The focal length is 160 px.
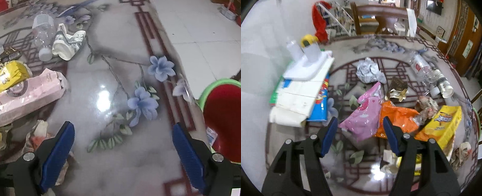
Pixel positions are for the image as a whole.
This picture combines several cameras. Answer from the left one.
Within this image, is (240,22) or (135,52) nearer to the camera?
(135,52)

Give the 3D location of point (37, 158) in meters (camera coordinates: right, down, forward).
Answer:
(-0.044, 0.033, 0.074)

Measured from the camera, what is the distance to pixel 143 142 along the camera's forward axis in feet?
0.82

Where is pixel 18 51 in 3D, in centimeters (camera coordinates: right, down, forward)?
(-27.4, -11.7, 35.7)

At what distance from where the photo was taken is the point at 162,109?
27.4cm

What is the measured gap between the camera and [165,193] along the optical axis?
0.21 meters

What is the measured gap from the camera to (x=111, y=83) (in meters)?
0.30

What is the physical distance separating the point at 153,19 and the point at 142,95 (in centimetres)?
24.1

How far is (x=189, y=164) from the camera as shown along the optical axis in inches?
3.19

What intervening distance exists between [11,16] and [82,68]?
1.610 ft

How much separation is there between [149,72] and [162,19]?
5.048 ft

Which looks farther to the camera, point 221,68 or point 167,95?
point 221,68

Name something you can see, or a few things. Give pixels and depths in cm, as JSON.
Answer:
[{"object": "pink carton", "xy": [25, 98], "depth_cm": 24.4}]

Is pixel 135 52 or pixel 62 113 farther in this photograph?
pixel 135 52

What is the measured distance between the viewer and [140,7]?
1.421ft

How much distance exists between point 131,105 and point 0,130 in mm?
248

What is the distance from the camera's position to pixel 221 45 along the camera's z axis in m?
1.36

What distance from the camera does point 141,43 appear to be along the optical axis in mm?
354
